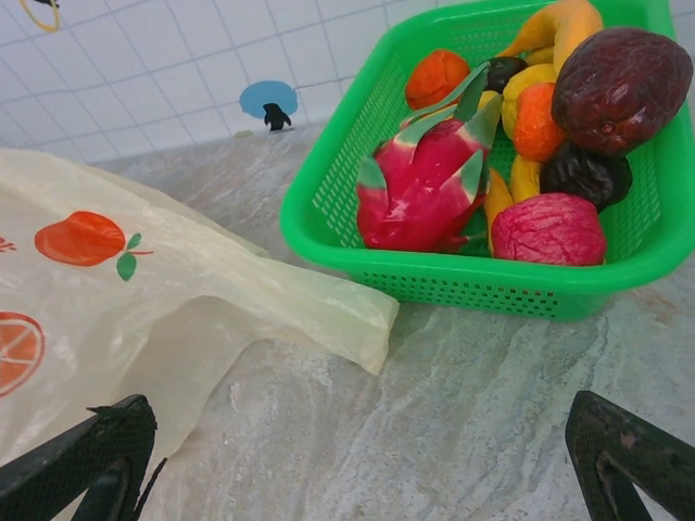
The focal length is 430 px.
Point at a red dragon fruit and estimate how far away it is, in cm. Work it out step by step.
Location: (424, 183)
Opposite edges: (378, 146), (485, 164)
Apparent size = sqrt((485 - 378)**2 + (164 - 146)**2) = 109 px
Real size ~ 8.1 cm
Depth = focal length * real size / apparent size = 430 * 8.1 / 109 = 32.0 cm
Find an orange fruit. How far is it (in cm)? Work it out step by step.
Location: (440, 73)
Opposite edges: (408, 103), (457, 54)
Apparent size = sqrt((457 - 408)**2 + (103 - 54)**2) = 69 px
Real size ~ 7.1 cm
Depth = focal length * real size / apparent size = 430 * 7.1 / 69 = 44.2 cm
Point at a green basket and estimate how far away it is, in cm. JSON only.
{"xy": [649, 232], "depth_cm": 24.6}
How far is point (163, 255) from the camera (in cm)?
31.6
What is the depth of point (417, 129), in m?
0.31
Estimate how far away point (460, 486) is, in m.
0.26
